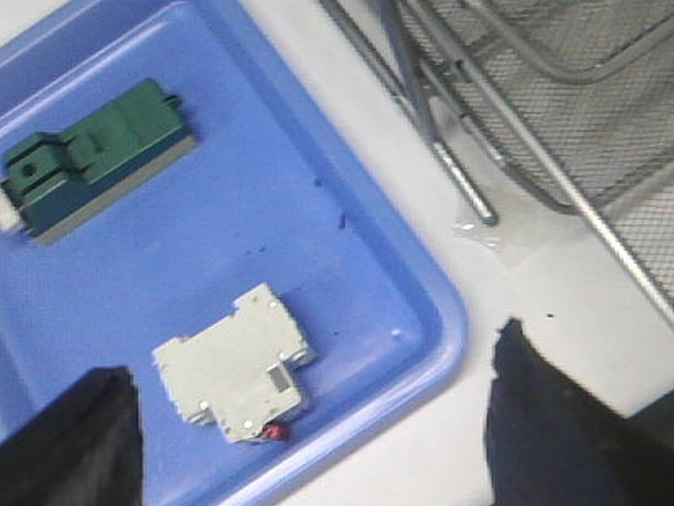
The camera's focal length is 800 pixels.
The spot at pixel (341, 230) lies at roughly 0.466m from the camera.
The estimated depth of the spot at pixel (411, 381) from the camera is 0.414m.
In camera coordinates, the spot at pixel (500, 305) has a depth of 0.444m.
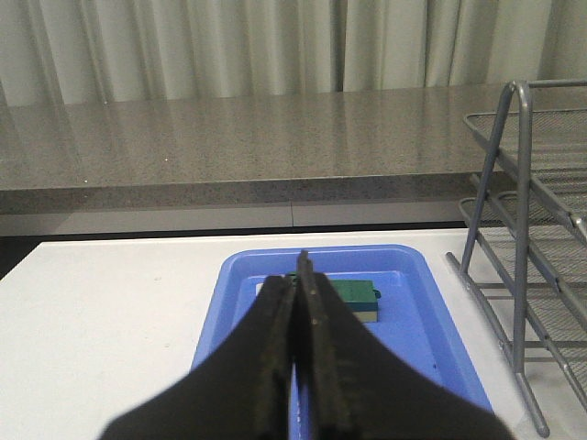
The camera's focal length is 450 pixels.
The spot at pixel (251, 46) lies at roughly 1.283m from the camera.
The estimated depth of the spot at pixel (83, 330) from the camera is 0.545m.
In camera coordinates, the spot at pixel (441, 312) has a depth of 0.486m.
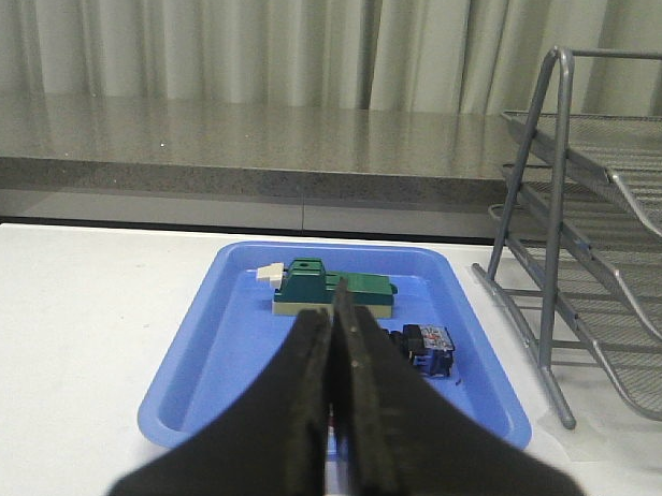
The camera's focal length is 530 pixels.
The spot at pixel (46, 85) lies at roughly 1.293m from the camera.
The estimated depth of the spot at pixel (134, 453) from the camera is 0.370m.
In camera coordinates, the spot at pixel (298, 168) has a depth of 0.723m.
